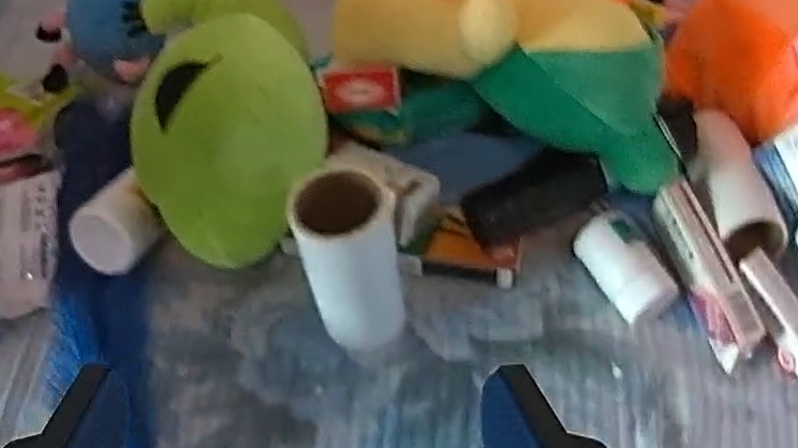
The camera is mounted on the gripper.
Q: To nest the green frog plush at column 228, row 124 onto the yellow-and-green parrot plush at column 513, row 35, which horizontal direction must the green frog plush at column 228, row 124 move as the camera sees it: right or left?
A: right
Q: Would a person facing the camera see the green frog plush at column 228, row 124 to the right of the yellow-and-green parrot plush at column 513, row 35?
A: yes
